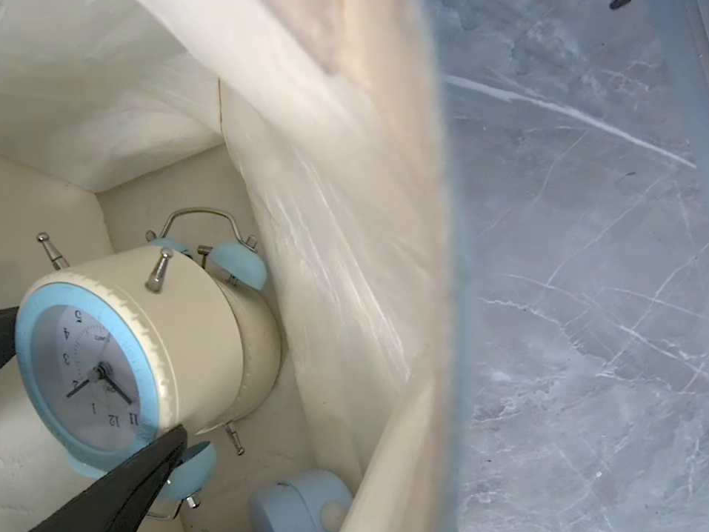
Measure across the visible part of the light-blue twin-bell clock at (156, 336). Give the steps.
Actual size ≈ 12.5 cm
Edge pixels: (19, 366), (272, 312)
Apparent size = sqrt((272 - 19)^2 + (366 - 312)^2) = 259 px
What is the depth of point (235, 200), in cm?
31.7
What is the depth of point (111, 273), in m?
0.209
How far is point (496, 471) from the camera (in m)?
0.301
